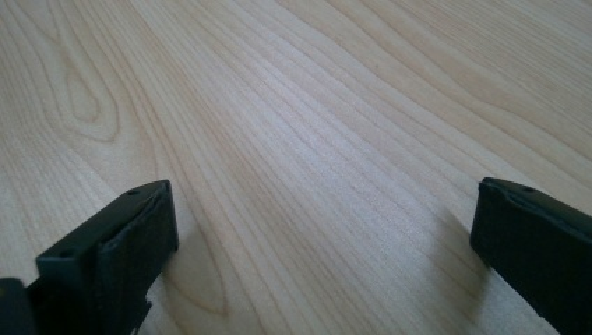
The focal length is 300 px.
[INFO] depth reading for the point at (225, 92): 0.123 m
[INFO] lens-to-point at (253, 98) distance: 0.122 m
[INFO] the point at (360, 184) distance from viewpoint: 0.106 m
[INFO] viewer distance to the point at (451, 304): 0.089 m
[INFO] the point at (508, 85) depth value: 0.127 m
